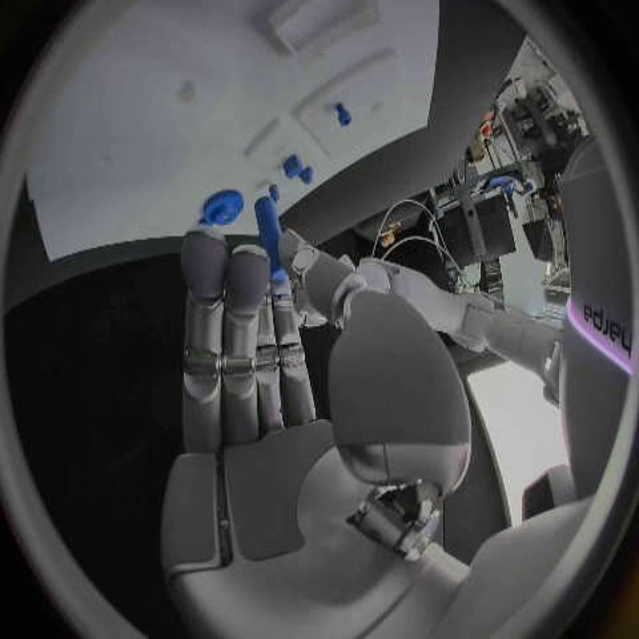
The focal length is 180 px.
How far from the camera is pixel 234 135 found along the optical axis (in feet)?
0.421

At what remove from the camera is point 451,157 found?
0.299 m

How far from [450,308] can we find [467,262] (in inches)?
33.94

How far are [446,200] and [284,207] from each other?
108.8 centimetres

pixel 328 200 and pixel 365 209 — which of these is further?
pixel 365 209

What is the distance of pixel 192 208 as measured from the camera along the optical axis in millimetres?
189

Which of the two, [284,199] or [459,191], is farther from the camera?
[459,191]

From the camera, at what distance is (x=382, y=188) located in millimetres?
409

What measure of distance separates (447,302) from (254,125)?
1.451 ft

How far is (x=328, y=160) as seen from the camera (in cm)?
22.9

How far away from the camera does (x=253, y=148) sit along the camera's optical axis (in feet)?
0.511

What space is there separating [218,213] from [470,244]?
4.024 feet

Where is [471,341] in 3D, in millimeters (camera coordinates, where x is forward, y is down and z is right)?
(331, 44, 371)

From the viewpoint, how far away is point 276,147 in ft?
0.545

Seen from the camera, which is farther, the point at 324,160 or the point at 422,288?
the point at 422,288

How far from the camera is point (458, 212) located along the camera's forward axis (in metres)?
0.799

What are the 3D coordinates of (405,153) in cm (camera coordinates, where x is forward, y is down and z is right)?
(26.7, -25.9, 17.3)
